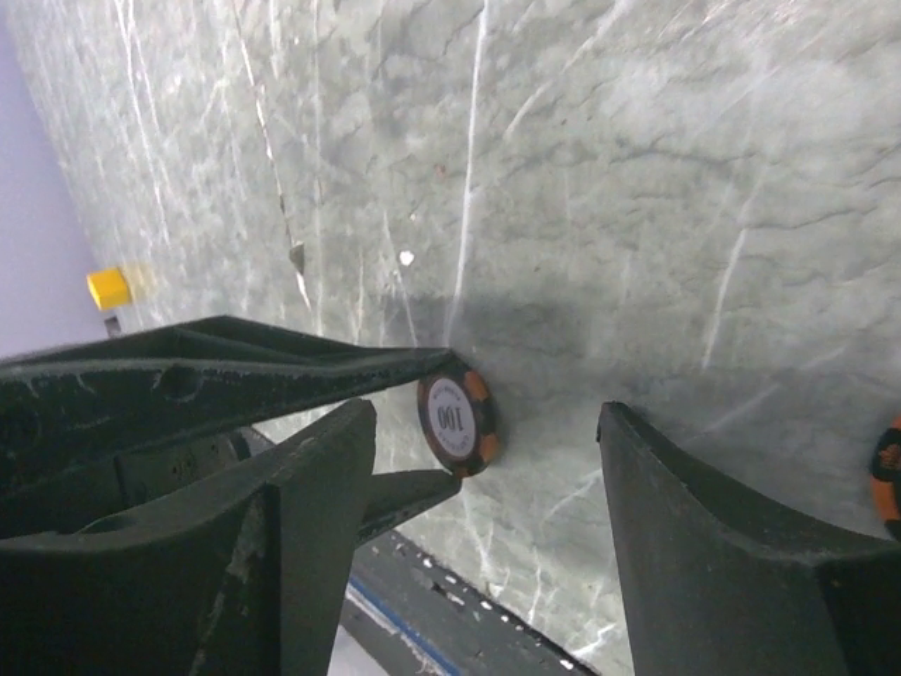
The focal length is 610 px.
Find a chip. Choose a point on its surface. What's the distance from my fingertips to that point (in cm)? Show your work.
Where the fingertips would meet: at (485, 412), depth: about 14.9 cm
Chip: at (455, 402), depth: about 19.4 cm
Forward = object depth - fingertip depth = 19.4 - 14.9 = 4.5 cm
Right of the fingertips: about -1.1 cm
Down from the fingertips: about 0.2 cm
Distance = sqrt(forward^2 + right^2 + down^2) = sqrt(4.5^2 + (-1.1)^2 + 0.2^2) = 4.6 cm
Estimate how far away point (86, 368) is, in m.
0.121
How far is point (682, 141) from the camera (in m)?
0.115
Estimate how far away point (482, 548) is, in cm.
22.7
